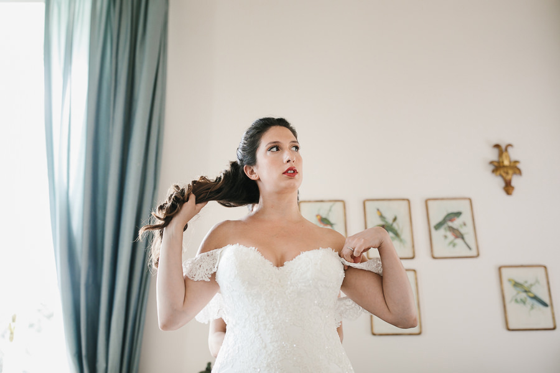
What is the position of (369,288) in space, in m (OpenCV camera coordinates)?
(0.35, 0.40, 1.62)

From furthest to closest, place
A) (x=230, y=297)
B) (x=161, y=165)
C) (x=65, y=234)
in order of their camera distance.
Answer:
1. (x=161, y=165)
2. (x=65, y=234)
3. (x=230, y=297)

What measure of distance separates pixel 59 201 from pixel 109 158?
47 cm

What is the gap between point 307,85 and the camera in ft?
11.7

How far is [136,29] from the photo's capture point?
11.4ft

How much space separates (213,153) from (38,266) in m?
1.49

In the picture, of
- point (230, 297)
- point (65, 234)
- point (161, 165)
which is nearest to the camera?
point (230, 297)

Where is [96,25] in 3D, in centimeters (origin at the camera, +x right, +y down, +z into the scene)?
(-144, -126, 324)

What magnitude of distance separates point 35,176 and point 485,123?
11.6ft

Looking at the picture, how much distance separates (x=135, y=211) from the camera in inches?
120

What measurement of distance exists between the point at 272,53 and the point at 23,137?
2064mm

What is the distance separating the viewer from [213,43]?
367cm

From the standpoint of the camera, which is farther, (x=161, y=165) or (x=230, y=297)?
(x=161, y=165)

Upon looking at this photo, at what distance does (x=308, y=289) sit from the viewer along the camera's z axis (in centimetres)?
150

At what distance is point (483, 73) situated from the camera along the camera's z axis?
359cm

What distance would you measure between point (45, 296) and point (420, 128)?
3.11 m

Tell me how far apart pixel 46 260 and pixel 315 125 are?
7.40 feet

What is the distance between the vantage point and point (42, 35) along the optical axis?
10.5 ft

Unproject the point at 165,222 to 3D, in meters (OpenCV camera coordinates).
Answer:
(-0.44, 0.14, 1.60)

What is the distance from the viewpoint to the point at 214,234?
1685 mm

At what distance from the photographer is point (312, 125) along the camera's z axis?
3.48 m

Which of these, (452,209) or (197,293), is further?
(452,209)
